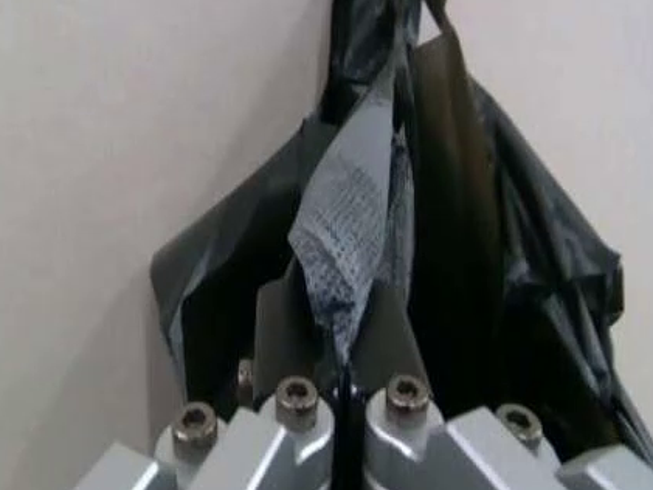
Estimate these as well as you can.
Input: Using depth, how far is the spot at pixel <538, 42> from the spot at pixel <410, 484> (cm)?
Output: 31.4 cm
Input: Using depth, how far is the spot at pixel <107, 76> from the spot at pixel <25, 95> (cm)?
Output: 3.7 cm
Input: Using depth, how far is the spot at pixel <79, 100> from the spot at pixel <190, 62> (cm)?
Output: 5.5 cm
Input: please estimate depth for the spot at pixel <25, 95>
(in cm)
Output: 21.5 cm
Input: What is the depth value of the spot at pixel <410, 484> (cm)?
Output: 8.9 cm
Input: How far is the spot at pixel <624, 234> from where the picture was taken (cm)?
Output: 43.9 cm
Input: Is the spot at pixel <538, 42> or the spot at pixel <79, 100> the nearer one?
Output: The spot at pixel <79, 100>
Input: Give me the range from the camera to the spot at pixel <107, 76>. (in cm)
Output: 23.1 cm
